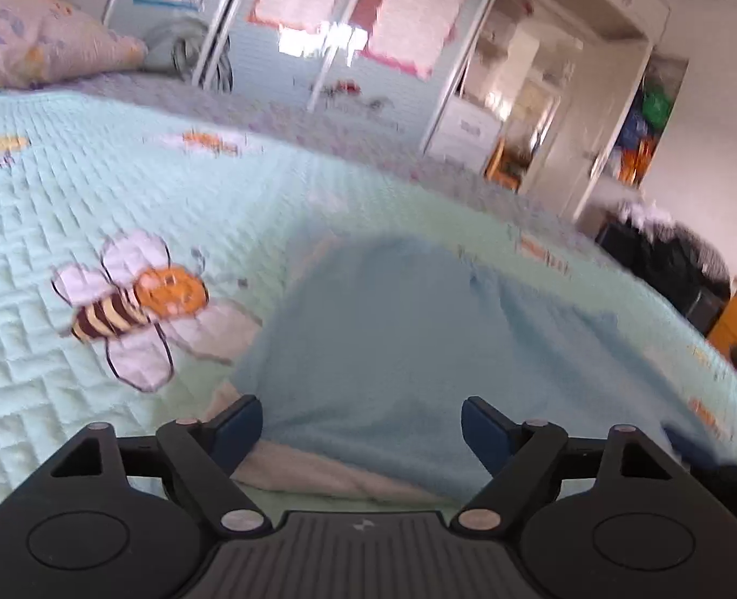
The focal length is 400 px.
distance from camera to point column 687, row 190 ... 177.3 centimetres
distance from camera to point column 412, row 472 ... 16.3 centimetres
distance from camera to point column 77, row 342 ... 15.2 centimetres
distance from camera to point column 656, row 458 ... 6.7 centimetres
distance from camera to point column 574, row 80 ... 266.9 centimetres
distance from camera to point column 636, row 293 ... 81.1 centimetres
